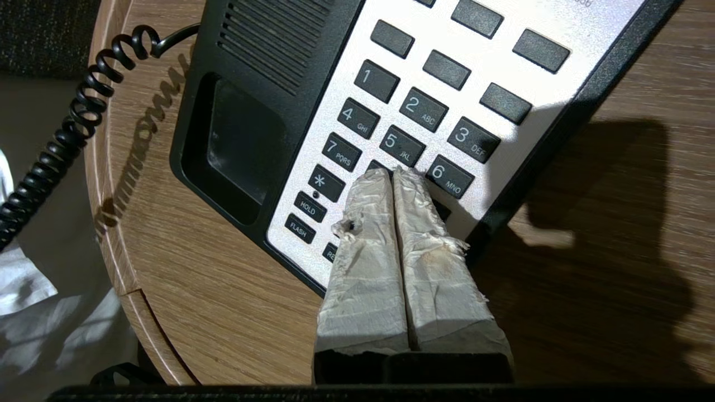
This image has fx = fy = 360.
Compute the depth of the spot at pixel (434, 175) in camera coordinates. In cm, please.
The camera is separated from the spot at pixel (434, 175) by 12.0 centimeters.

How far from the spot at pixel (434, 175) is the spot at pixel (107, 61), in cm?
The real-world distance between the spot at pixel (107, 61) and the spot at pixel (434, 175) is approximately 20.5 centimeters.

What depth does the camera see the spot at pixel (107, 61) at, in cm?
In this image, the depth of the spot at pixel (107, 61) is roughly 20.6 centimeters.

